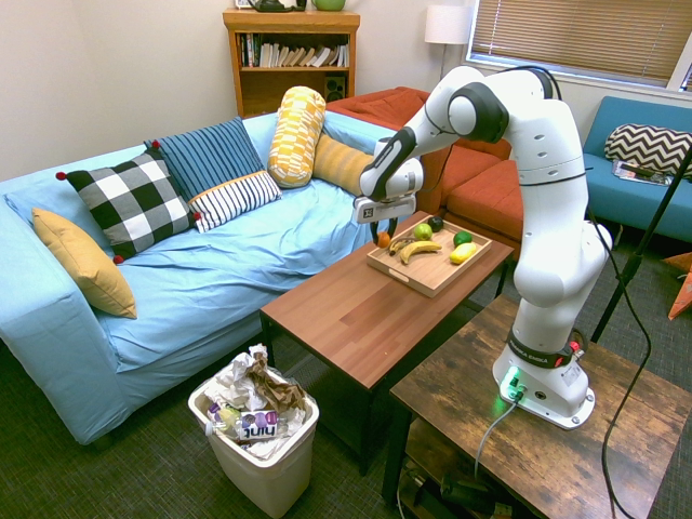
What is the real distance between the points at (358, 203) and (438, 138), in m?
0.379
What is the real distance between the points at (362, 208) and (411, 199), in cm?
15.9
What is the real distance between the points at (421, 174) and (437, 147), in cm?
16.7
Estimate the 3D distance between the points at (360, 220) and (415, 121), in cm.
39.7
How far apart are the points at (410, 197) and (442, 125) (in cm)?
38.8
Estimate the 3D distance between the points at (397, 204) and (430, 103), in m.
0.415
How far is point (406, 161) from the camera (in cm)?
102.0
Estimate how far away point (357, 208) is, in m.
1.282
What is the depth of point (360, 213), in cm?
128.6
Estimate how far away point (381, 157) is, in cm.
106.2
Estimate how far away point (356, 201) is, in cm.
127.5
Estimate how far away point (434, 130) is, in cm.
94.3
